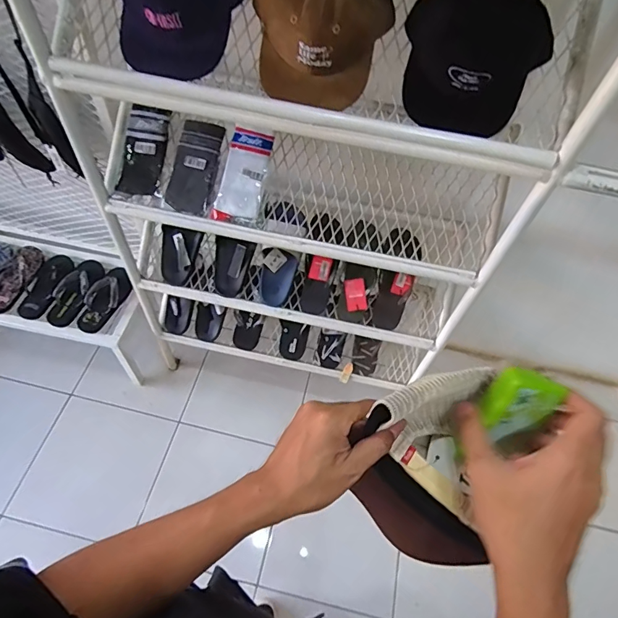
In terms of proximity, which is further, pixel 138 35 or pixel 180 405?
pixel 180 405

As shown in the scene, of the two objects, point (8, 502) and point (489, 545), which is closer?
point (489, 545)

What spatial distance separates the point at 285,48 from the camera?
0.654m

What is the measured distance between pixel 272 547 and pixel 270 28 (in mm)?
1339

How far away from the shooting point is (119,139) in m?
0.948

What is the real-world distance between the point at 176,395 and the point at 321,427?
1.312 meters

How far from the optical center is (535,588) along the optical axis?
0.942 feet

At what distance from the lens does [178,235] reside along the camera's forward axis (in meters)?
1.134

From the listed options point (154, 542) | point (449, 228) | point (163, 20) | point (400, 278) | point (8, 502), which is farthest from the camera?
point (8, 502)

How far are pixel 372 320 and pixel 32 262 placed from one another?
1154mm

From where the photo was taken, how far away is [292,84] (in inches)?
27.02

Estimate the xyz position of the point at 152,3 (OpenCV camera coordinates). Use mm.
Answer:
(-234, -457, 648)

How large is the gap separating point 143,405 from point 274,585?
728mm

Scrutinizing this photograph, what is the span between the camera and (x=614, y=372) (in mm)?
1598

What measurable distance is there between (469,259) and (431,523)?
0.629m

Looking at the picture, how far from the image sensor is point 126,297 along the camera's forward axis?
4.533ft

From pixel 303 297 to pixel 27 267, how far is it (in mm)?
960

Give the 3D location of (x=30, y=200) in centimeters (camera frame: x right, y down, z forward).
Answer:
(-89.2, -34.7, 138.6)

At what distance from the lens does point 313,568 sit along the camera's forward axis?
52.25 inches

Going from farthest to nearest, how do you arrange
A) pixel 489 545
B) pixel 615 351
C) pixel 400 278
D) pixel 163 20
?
pixel 615 351, pixel 400 278, pixel 163 20, pixel 489 545

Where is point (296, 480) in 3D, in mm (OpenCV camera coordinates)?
(-10, 143, 360)

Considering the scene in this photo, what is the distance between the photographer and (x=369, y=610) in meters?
1.270
